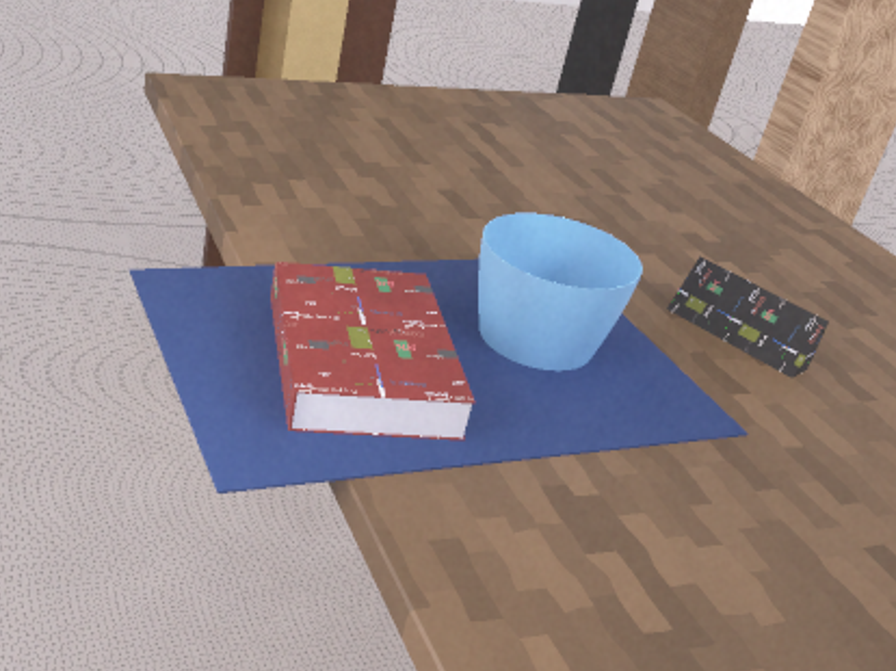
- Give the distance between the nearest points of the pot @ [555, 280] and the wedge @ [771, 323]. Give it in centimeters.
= 11.8
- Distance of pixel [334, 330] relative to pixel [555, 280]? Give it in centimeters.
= 24.3
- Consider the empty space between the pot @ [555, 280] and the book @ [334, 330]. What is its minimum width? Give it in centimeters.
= 3.9
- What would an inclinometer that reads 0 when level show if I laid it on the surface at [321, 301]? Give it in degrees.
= 0
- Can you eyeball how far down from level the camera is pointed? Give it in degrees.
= 29
